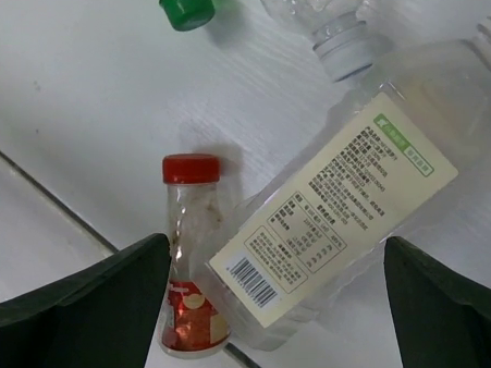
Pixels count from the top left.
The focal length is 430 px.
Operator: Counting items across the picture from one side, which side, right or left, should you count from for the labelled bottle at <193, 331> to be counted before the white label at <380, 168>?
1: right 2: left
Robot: 2
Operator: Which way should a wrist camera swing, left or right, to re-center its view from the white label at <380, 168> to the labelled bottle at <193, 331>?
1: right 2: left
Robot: 2
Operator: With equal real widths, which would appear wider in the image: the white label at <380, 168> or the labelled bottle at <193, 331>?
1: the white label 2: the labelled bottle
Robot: 1
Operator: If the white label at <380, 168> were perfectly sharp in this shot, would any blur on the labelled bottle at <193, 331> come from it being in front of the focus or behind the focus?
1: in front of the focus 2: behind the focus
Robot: 2
